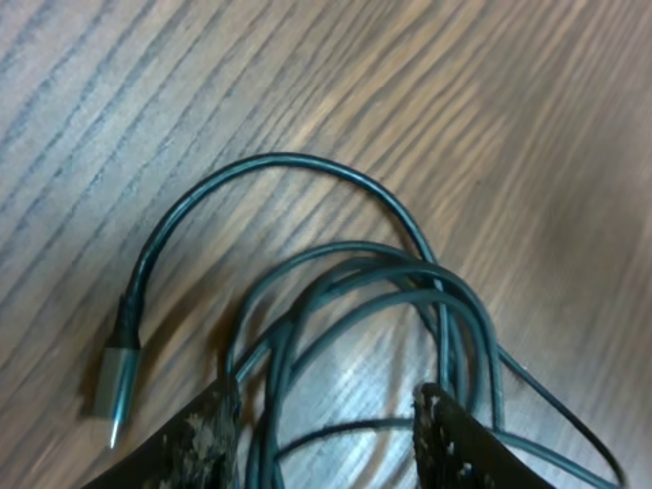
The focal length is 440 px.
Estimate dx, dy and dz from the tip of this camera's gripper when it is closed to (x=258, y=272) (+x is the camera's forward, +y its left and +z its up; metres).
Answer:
(0.059, 0.024, 0.024)

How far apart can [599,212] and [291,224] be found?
0.503 ft

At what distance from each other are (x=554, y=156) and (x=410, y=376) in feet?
0.39

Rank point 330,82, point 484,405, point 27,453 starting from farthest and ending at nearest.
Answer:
point 484,405
point 330,82
point 27,453

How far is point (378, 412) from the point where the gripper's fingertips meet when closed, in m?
0.08

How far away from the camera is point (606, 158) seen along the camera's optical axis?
0.692 ft

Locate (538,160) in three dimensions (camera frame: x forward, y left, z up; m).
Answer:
(0.196, -0.096, 0.038)

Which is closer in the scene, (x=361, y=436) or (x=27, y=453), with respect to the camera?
(x=27, y=453)

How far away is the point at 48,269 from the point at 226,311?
54 millimetres

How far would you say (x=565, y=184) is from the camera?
0.20 metres

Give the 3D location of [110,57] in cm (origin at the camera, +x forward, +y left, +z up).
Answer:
(13.8, 6.7, 5.8)

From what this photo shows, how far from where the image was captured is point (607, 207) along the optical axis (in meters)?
0.21

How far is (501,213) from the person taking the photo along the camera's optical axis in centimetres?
18.9

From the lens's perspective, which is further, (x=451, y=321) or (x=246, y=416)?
(x=451, y=321)

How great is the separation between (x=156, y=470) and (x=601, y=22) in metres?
0.26

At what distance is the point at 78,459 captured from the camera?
0.14 meters

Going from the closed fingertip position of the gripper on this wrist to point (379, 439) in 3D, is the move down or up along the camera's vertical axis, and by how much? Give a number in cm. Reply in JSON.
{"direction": "down", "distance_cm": 4.1}

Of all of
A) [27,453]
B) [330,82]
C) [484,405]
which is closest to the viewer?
[27,453]

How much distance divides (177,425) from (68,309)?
0.09m

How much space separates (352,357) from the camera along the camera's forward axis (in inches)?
6.52

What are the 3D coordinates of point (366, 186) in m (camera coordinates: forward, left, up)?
(0.165, -0.015, 0.022)

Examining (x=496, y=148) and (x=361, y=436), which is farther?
(x=496, y=148)

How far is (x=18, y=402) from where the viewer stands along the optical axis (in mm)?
130

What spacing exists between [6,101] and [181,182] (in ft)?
0.17

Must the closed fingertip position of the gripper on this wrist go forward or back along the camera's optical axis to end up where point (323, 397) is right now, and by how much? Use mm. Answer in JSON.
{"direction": "forward", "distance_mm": 66}

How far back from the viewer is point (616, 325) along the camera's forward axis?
0.21 meters

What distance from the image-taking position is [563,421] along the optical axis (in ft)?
0.66
